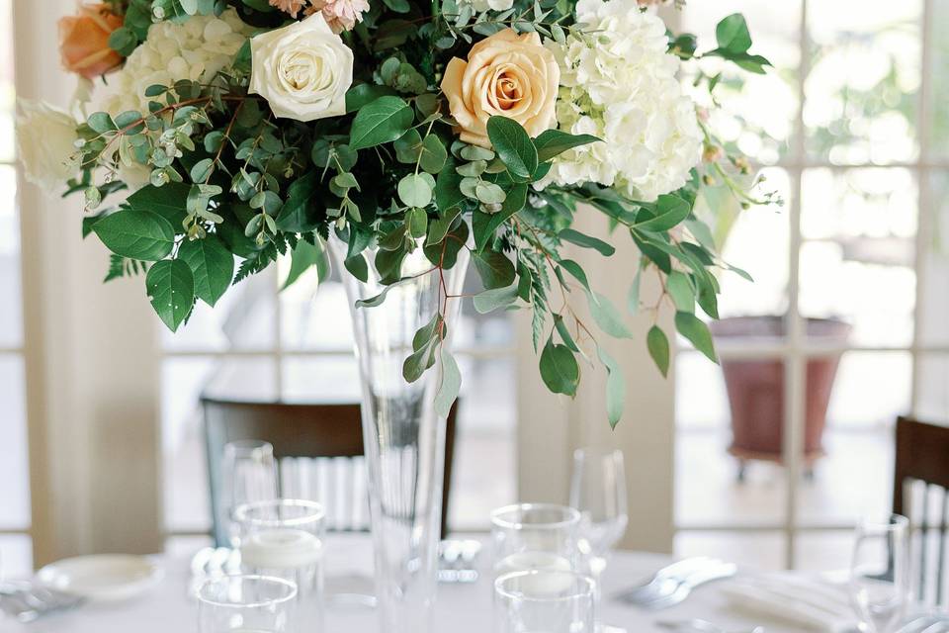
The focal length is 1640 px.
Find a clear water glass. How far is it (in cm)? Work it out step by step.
Position in the image: (599, 502)
Endpoints: (598, 449), (598, 577)
Size in the image = 577 − 449 = 128 px
Actual size ≈ 16.8 cm
Depth = focal length × actual size ÷ size in the image = 1640 × 16.8 ÷ 128 = 215.2 cm
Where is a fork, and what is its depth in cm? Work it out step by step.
Position in the image: (691, 586)
Endpoints: (643, 607), (736, 565)
Size in the image = √((736 − 643)² + (607 − 565)²) = 102 px
Actual size ≈ 13.4 cm
Depth = focal length × actual size ÷ size in the image = 1640 × 13.4 ÷ 102 = 215.5 cm
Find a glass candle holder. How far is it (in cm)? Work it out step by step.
Position in the image: (535, 538)
Endpoints: (491, 539), (577, 535)
Size in the image = √((577 − 491)² + (539 − 535)²) = 86 px
Actual size ≈ 9.7 cm
Depth = focal length × actual size ÷ size in the image = 1640 × 9.7 ÷ 86 = 185.0 cm
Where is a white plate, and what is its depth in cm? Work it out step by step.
Position in the image: (102, 576)
Endpoints: (37, 577), (161, 575)
Size in the image = √((161 − 37)² + (577 − 575)²) = 124 px
Actual size ≈ 16.5 cm
Depth = focal length × actual size ÷ size in the image = 1640 × 16.5 ÷ 124 = 218.2 cm
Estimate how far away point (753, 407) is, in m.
3.012
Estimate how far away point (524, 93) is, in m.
1.546
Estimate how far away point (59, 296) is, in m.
2.713
